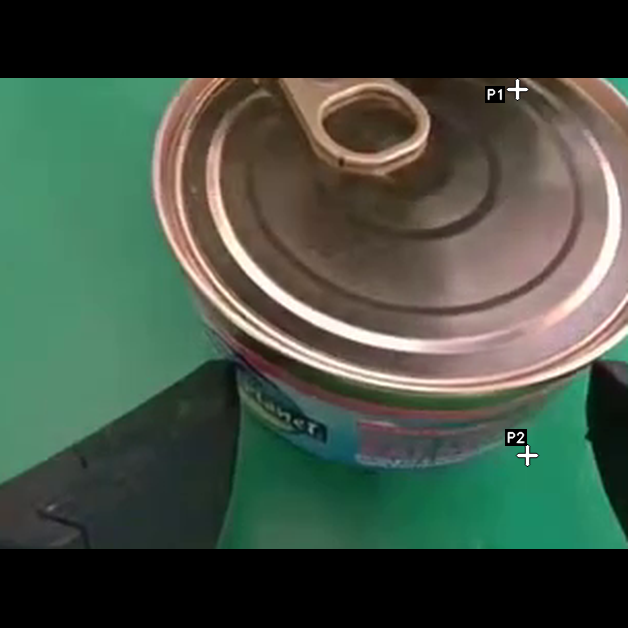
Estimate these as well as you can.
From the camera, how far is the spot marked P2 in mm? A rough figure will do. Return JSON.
{"answer_mm": 126}
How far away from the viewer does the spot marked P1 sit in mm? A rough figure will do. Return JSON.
{"answer_mm": 111}
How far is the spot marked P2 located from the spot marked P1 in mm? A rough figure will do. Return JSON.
{"answer_mm": 67}
